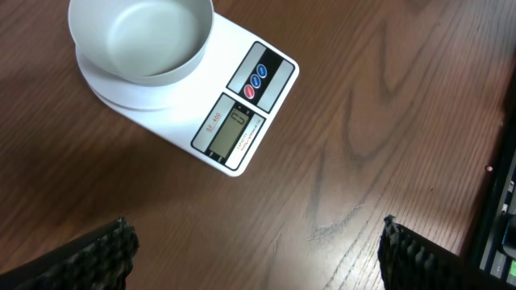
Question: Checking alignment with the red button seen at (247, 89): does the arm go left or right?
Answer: left

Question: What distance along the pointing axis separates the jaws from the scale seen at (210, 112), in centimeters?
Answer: 19.2 cm

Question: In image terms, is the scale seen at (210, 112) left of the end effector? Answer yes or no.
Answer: yes

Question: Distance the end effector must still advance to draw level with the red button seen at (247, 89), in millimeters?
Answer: 216 mm

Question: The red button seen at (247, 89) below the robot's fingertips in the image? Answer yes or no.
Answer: no

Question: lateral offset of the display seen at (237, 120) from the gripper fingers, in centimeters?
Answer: 2.5 cm to the left

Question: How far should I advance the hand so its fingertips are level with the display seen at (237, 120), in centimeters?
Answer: 19.4 cm

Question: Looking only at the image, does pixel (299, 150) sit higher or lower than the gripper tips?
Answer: higher

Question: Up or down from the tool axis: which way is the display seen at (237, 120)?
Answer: down

